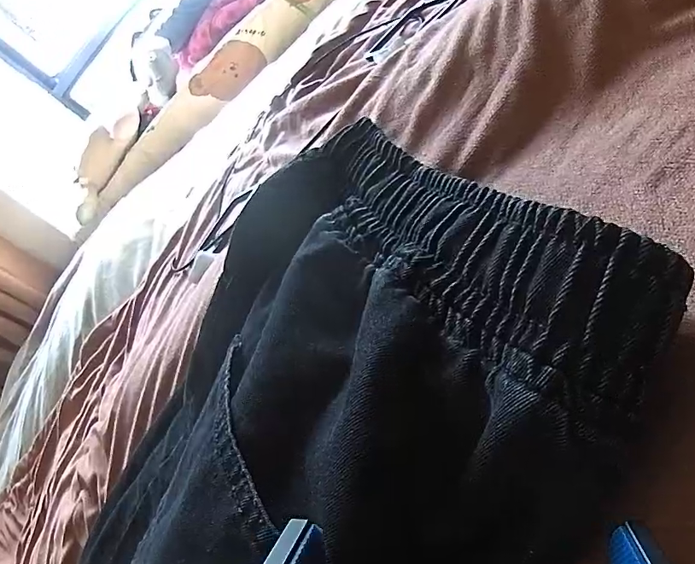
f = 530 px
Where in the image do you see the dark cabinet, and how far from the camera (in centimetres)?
not in this picture
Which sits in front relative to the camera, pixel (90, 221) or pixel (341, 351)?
pixel (341, 351)
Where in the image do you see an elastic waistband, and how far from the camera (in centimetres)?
(516, 246), 15 cm
